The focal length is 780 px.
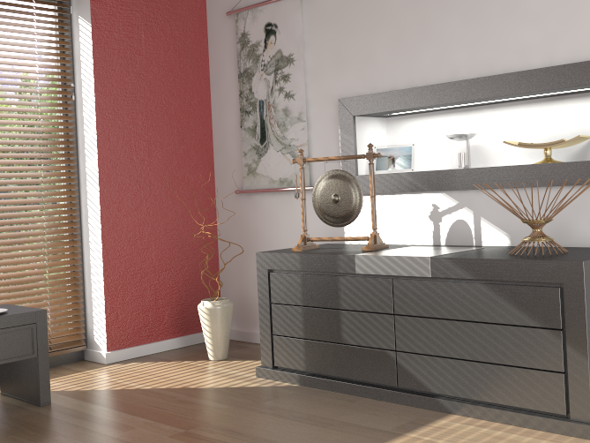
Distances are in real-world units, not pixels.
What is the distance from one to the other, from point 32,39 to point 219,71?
3.59 feet

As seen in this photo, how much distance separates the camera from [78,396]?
3.73 metres

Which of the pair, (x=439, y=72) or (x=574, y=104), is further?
(x=439, y=72)

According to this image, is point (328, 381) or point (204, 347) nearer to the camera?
point (328, 381)

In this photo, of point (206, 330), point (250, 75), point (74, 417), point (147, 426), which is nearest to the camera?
point (147, 426)

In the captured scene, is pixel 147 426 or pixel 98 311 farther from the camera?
pixel 98 311

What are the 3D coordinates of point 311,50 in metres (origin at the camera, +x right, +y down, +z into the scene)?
(0.09, -0.94, 4.26)

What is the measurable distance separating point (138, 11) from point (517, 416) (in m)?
3.11

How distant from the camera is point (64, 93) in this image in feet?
14.6

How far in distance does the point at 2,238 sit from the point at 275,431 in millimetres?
2015

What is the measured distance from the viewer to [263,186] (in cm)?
459

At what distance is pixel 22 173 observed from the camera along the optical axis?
4.30m

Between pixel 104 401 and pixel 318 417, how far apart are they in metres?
1.06

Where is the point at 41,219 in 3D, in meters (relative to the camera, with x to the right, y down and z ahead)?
(-1.37, -0.02, 4.36)

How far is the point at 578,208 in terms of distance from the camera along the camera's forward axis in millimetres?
3205

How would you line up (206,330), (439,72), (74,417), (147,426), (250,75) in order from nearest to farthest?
(147,426) < (74,417) < (439,72) < (206,330) < (250,75)

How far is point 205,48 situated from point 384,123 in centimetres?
136

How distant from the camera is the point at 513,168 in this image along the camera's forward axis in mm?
3391

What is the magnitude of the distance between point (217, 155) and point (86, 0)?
1182mm

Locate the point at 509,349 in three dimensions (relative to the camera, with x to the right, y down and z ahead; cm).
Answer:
(79, 47, 286)

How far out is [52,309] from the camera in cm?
440

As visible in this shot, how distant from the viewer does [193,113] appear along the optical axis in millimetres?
4833

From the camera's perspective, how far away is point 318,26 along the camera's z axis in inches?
166
